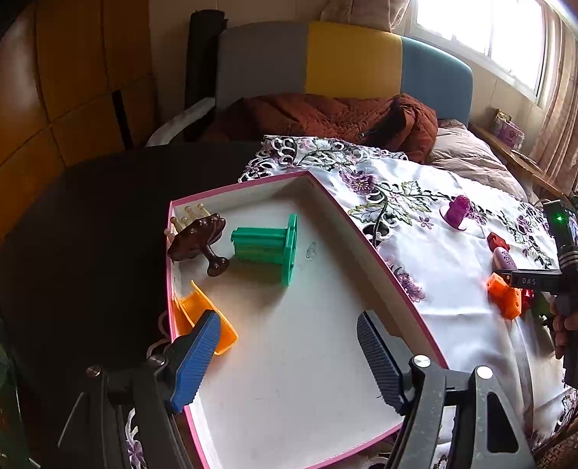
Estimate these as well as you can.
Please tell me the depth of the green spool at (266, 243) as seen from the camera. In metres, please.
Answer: approx. 0.217 m
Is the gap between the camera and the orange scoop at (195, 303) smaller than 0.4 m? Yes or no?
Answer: yes
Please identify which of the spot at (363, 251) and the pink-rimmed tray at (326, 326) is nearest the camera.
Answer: the pink-rimmed tray at (326, 326)
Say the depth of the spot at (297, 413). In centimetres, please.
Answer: approx. 13.8 cm
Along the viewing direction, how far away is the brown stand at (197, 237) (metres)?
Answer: approx. 0.206 m
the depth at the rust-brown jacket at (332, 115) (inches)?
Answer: approx. 26.8 in
